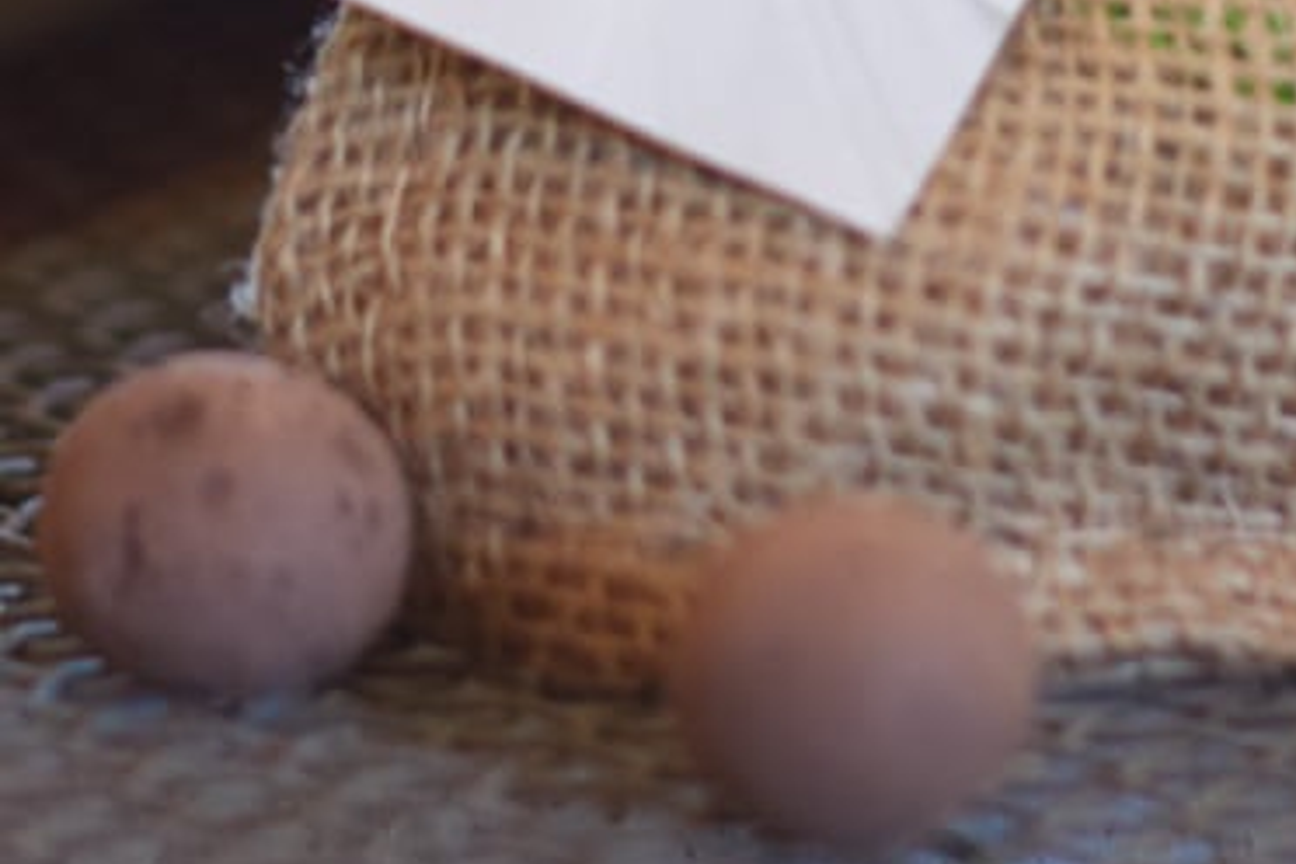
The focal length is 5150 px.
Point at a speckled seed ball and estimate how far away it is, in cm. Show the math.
Position in the image: (224, 527)
Edges: (47, 496), (409, 555)
Span in pixels = sqrt((409 - 47)^2 + (555 - 496)^2) = 367 px
Real span: about 2.1 cm
Depth = focal length * real span / span in pixels = 5150 * 2.1 / 367 = 29.5 cm
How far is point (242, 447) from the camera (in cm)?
29.3
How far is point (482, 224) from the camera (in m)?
0.30
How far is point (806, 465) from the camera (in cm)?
29.7
